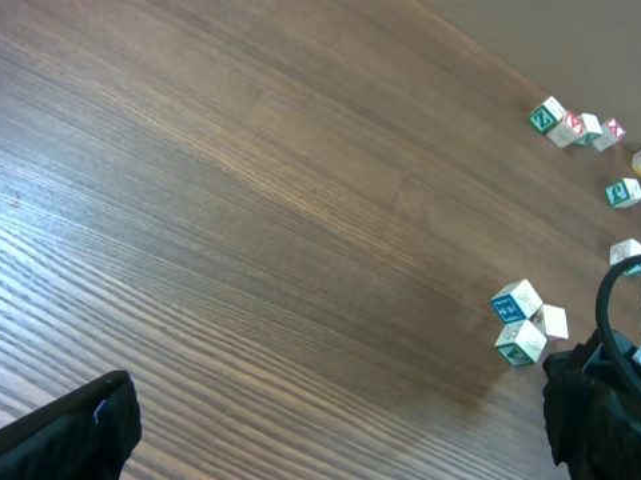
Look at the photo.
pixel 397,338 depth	14.5 inches
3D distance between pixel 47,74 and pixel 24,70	0.6 inches
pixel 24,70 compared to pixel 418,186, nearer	Pixel 24,70
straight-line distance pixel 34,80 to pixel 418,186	13.4 inches
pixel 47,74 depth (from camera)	13.8 inches
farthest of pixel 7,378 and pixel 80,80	Pixel 80,80
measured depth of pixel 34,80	13.5 inches
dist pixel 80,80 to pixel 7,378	9.0 inches
